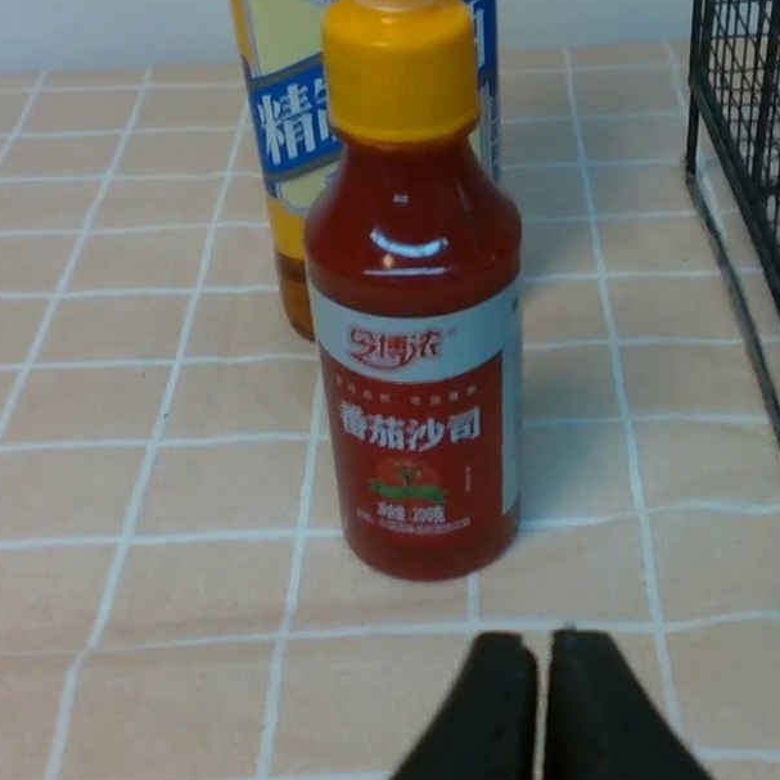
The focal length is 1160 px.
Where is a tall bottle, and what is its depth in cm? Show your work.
Position in the image: (415, 222)
Edge pixels: (307, 265), (519, 265)
Apparent size = 519 - 307 = 212 px
Physical size ≈ 4.7 cm
Depth = focal length × physical size / apparent size = 1160 × 4.7 / 212 = 25.7 cm
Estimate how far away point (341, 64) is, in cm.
23.0
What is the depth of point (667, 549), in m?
0.319
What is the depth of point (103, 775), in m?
0.268
